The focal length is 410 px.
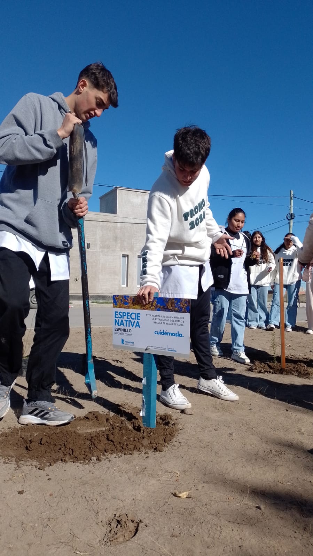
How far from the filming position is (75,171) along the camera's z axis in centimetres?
274

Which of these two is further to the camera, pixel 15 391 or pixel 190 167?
pixel 15 391

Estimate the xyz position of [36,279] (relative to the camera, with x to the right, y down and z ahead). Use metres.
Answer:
(-0.82, 0.01, 2.79)

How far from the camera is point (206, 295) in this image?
3594 mm

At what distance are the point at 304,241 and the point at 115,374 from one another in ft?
7.71

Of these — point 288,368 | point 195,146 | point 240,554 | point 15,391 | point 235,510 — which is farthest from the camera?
point 288,368

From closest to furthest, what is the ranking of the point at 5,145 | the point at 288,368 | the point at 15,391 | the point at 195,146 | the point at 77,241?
the point at 5,145 < the point at 195,146 < the point at 15,391 < the point at 288,368 < the point at 77,241

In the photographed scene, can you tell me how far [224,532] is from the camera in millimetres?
1696

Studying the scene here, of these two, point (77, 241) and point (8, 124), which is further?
point (77, 241)

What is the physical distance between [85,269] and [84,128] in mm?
1038

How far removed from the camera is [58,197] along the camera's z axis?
2.82m

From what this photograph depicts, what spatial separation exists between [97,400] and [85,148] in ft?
6.60

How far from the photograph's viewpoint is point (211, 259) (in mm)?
5555

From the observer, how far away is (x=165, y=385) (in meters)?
3.35

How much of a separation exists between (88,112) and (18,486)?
233 cm

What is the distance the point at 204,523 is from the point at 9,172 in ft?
7.55

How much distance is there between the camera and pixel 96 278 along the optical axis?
83.2 ft

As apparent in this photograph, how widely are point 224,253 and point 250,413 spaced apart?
4.68ft

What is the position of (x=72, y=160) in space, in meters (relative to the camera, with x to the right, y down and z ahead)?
(-0.56, -0.79, 2.74)

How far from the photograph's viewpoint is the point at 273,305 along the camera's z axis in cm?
880

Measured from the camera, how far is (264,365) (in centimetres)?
501

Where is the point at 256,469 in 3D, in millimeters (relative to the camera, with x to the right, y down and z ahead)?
(553, 1056, 2264)

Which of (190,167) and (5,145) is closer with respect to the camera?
(5,145)
